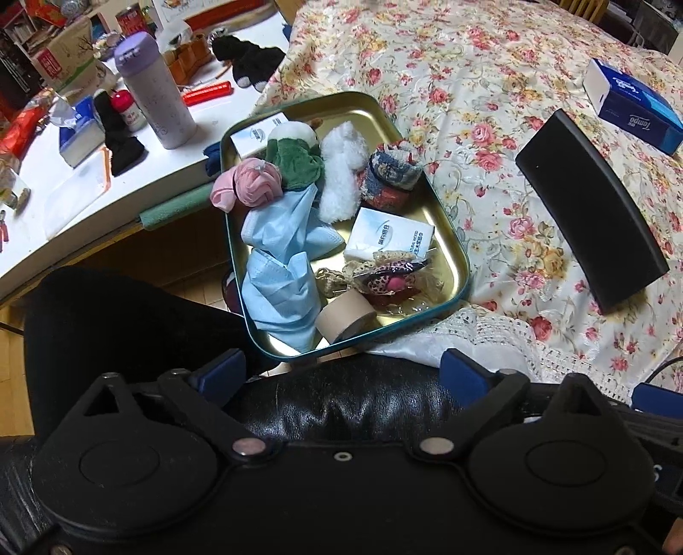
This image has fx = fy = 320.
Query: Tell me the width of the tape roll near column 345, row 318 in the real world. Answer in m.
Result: 0.044
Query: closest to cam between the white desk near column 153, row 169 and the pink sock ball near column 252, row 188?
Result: pink sock ball
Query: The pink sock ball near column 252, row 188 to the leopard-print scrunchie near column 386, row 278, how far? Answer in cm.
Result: 14.2
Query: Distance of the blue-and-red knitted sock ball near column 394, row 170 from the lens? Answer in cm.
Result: 27.4
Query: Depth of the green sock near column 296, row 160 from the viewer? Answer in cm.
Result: 29.3
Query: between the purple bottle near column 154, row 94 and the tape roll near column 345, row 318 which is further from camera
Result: purple bottle
